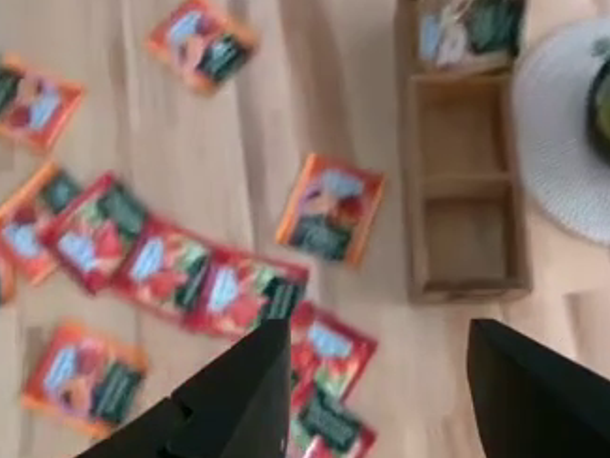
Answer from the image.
Query: Is the tray seen at (466, 143) within 5 cm of the gripper's line of approach?
[A] No
[B] Yes
Result: A
Query: Along the approach vector, what's the offset from the TCP to the tray seen at (466, 143)?
[A] 37.3 cm
[B] 58.6 cm
Result: A
Query: What forward advance puts the fingertips level with the sachets seen at (171, 265)?
[A] 32.1 cm
[B] 66.7 cm
Result: A
Query: Is the sachets seen at (171, 265) located on the left relative to the gripper in this image?
[A] Yes
[B] No
Result: A
